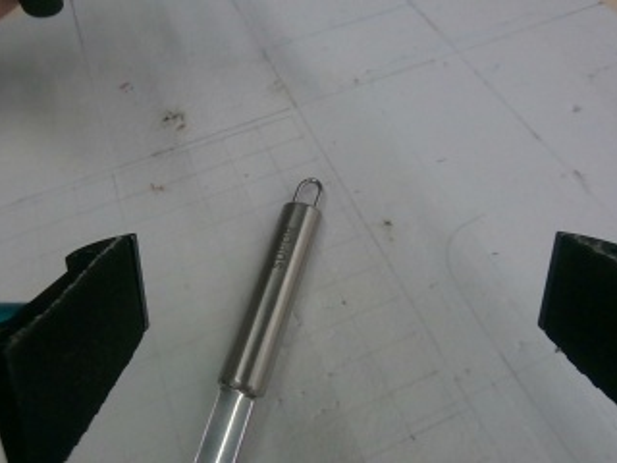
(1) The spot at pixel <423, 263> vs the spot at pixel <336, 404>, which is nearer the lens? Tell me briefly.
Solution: the spot at pixel <336, 404>
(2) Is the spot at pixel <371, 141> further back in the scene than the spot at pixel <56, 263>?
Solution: yep
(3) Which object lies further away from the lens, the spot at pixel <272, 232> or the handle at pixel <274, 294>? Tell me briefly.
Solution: The spot at pixel <272, 232> sits farther back.
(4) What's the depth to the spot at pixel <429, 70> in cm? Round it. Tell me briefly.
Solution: Looks like 30 centimeters.
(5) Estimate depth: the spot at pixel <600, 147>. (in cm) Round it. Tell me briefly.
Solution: Estimated at 26 centimeters.
